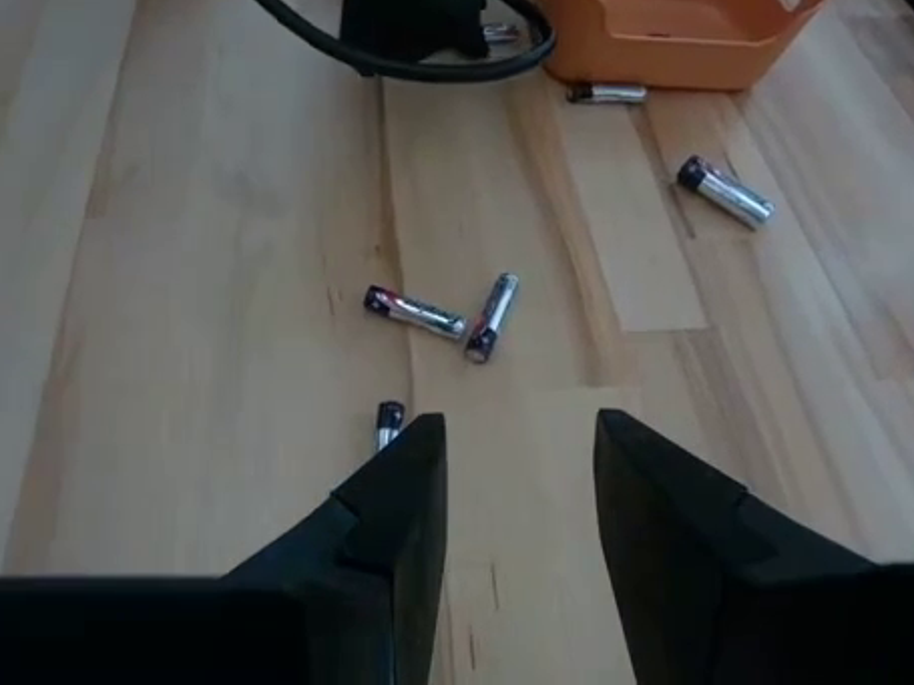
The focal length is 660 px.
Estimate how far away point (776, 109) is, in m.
0.38
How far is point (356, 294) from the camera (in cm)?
28.2
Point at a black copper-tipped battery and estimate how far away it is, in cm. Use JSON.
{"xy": [390, 412], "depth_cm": 24.5}
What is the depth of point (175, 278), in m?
0.28
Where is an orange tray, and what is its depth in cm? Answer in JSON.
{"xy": [659, 19], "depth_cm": 41.7}
